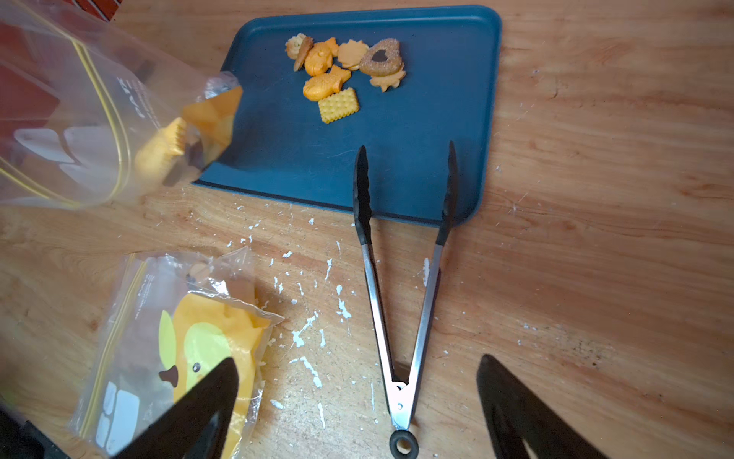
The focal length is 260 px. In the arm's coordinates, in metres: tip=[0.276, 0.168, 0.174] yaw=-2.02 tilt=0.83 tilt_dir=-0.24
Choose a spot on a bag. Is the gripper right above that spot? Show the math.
Bag: pixel (177, 326)
Where the gripper would land: (397, 341)
Gap right in the image ~ -0.207 m
Gap up in the image ~ 0.010 m
Image right, in the arm's axes = (cos(yaw), sin(yaw)) = (cos(-2.02), sin(-2.02)) = (-0.434, -0.901)
Image up, in the arm's axes = (-sin(yaw), cos(yaw)) = (0.901, -0.434)
Move = gap right * image right + gap up * image up = -0.207 * (-0.434, -0.901) + 0.010 * (0.901, -0.434) = (0.099, 0.182) m
Goal = tip + move = (0.276, 0.168) + (0.099, 0.182) = (0.375, 0.350) m
Length of the move = sqrt(0.099**2 + 0.182**2) = 0.207 m
Lined up (within 0.02 m)? 0.207 >= 0.02, so no
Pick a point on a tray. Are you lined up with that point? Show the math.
Tray: pixel (289, 157)
Where the gripper would land: (397, 341)
Gap right in the image ~ -0.128 m
Gap up in the image ~ 0.199 m
Image right, in the arm's axes = (cos(yaw), sin(yaw)) = (cos(-2.02), sin(-2.02)) = (-0.434, -0.901)
Image up, in the arm's axes = (-sin(yaw), cos(yaw)) = (0.901, -0.434)
Move = gap right * image right + gap up * image up = -0.128 * (-0.434, -0.901) + 0.199 * (0.901, -0.434) = (0.235, 0.029) m
Goal = tip + move = (0.276, 0.168) + (0.235, 0.029) = (0.511, 0.197) m
Length of the move = sqrt(0.235**2 + 0.029**2) = 0.237 m
Lined up (within 0.02 m)? 0.237 >= 0.02, so no
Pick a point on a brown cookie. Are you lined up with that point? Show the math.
Brown cookie: pixel (380, 62)
Where the gripper would land: (397, 341)
Gap right in the image ~ -0.005 m
Gap up in the image ~ 0.283 m
Image right, in the arm's axes = (cos(yaw), sin(yaw)) = (cos(-2.02), sin(-2.02)) = (-0.434, -0.901)
Image up, in the arm's axes = (-sin(yaw), cos(yaw)) = (0.901, -0.434)
Move = gap right * image right + gap up * image up = -0.005 * (-0.434, -0.901) + 0.283 * (0.901, -0.434) = (0.257, -0.118) m
Goal = tip + move = (0.276, 0.168) + (0.257, -0.118) = (0.533, 0.050) m
Length of the move = sqrt(0.257**2 + (-0.118)**2) = 0.283 m
Lined up (within 0.02 m)? 0.283 >= 0.02, so no
